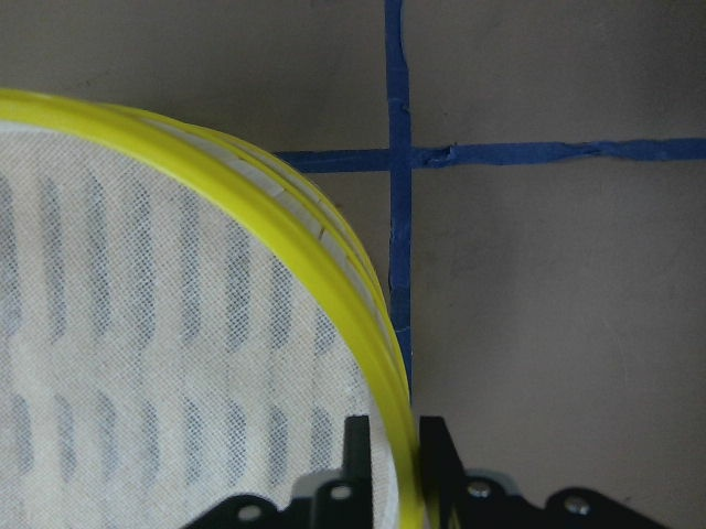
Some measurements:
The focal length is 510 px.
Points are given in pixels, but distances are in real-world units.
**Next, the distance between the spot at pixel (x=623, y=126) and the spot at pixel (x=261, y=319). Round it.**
7 inches

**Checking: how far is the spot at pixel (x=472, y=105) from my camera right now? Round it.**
9 inches

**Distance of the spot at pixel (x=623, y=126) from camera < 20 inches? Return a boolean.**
true

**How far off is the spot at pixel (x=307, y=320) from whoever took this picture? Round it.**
7 inches

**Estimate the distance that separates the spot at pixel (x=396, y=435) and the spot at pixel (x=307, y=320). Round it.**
2 inches

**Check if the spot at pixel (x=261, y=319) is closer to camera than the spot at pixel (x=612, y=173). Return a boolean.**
true

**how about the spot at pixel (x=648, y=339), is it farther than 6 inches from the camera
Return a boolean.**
true

